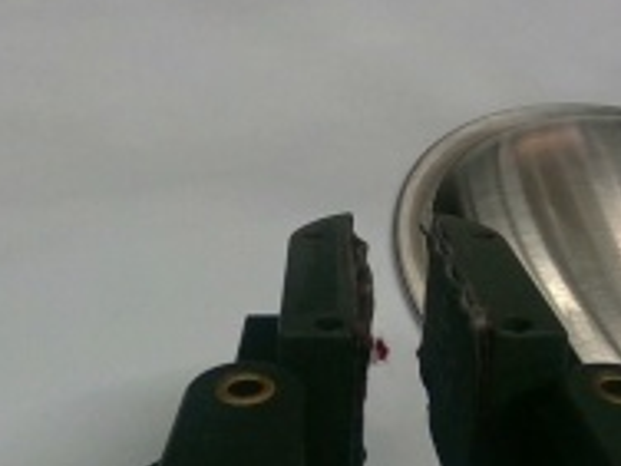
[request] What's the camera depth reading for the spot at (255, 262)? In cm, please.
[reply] 17.1 cm
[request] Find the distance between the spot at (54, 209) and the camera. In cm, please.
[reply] 17.9 cm
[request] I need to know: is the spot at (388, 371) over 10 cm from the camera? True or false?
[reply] True
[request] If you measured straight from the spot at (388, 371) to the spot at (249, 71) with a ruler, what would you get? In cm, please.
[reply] 12.5 cm
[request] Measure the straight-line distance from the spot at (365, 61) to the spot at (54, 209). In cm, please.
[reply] 12.0 cm
